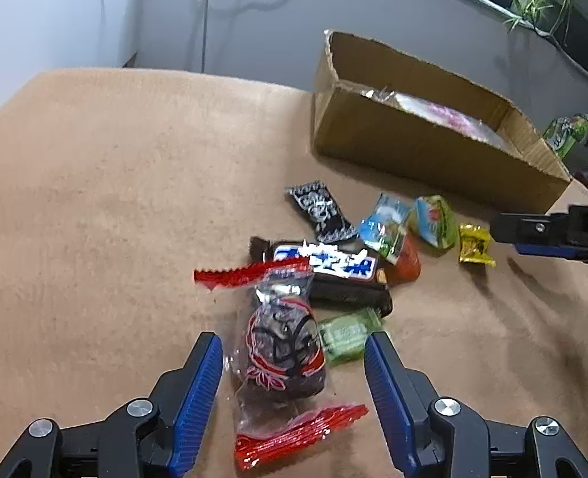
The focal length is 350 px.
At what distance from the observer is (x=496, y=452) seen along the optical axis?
61 millimetres

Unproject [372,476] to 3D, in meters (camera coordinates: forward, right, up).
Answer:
(0.125, 0.035, -0.103)

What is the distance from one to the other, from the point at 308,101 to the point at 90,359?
0.981ft

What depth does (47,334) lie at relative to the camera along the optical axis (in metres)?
0.129

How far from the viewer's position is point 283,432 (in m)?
0.118

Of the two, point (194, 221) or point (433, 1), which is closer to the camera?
point (194, 221)

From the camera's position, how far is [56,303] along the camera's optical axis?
0.459 feet

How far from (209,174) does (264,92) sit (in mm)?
143

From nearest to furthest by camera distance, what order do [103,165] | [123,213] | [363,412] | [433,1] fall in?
[363,412], [123,213], [103,165], [433,1]

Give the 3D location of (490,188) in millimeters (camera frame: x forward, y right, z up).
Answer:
(278, 177, 47)

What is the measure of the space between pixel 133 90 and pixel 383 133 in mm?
223

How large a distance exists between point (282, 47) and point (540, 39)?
0.658 meters

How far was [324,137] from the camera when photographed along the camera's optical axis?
0.855 ft

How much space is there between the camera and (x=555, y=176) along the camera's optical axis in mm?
252

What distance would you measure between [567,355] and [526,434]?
21.1 cm

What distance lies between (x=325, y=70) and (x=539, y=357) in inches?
10.86

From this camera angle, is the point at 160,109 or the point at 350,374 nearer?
the point at 350,374

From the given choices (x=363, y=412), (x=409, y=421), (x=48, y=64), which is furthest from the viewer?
(x=48, y=64)

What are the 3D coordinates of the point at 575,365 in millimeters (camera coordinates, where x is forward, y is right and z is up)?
(196, 222, -97)

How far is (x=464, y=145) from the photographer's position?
0.791ft

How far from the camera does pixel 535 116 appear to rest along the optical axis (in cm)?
79.5

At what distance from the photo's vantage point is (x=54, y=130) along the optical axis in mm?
221

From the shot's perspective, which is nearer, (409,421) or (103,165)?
(409,421)
